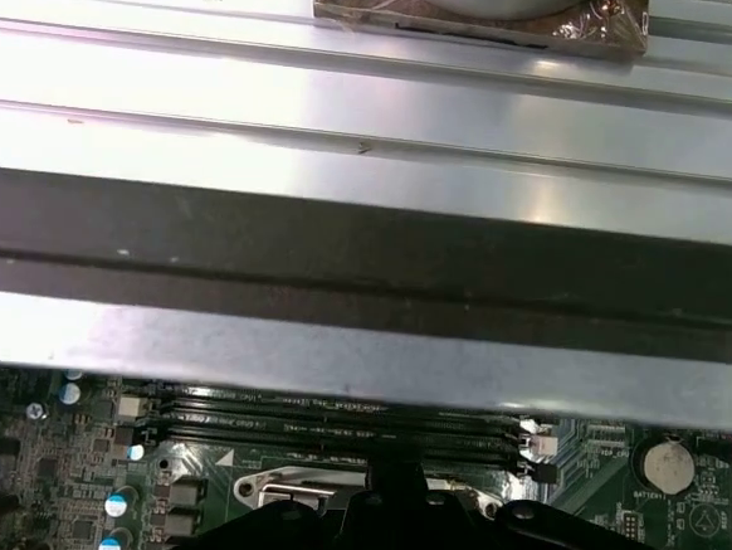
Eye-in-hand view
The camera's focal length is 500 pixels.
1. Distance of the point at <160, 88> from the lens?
0.229 m
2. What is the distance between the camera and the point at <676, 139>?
0.238 m
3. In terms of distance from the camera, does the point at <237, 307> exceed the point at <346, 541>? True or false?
false
